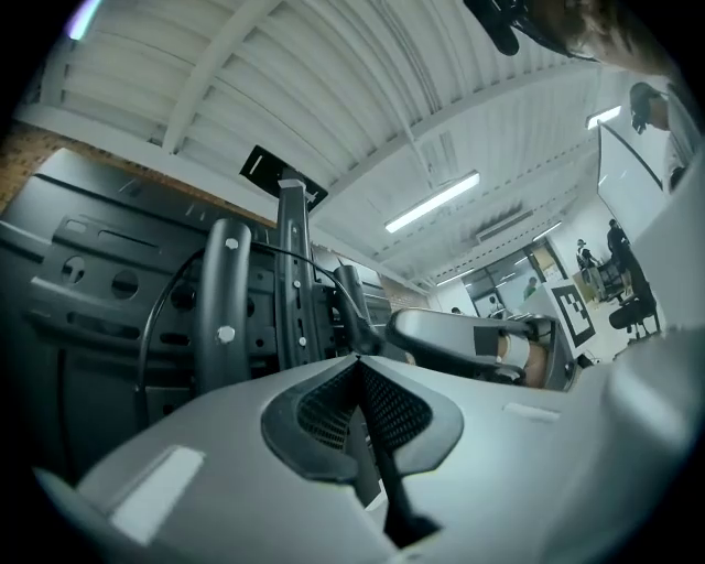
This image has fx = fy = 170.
If I'm looking through this camera, how far away is point column 347, row 332? Round it. Write numbers in words.
Ten inches

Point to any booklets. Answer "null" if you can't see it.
null

Where in the image can you see any pole? Answer "null" if you can't see it.
column 292, row 274

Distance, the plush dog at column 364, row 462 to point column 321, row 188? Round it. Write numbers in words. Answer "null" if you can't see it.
null

